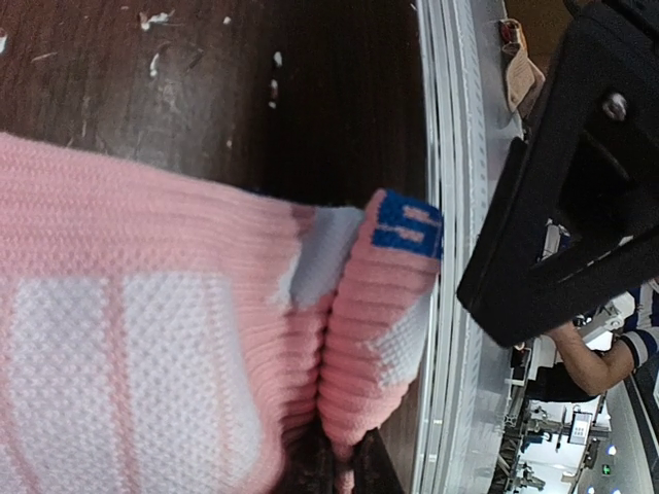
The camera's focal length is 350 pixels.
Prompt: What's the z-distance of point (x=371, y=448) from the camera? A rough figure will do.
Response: 8 cm.

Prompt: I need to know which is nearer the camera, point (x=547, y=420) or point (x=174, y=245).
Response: Point (x=174, y=245).

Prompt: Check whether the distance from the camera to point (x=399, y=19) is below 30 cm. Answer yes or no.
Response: Yes.

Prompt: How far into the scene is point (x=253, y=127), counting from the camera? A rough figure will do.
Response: 8 cm.

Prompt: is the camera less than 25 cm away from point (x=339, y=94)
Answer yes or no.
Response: Yes.

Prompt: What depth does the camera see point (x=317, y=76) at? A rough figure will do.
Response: 9 cm.

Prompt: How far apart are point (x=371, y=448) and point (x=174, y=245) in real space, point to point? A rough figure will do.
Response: 6 cm.

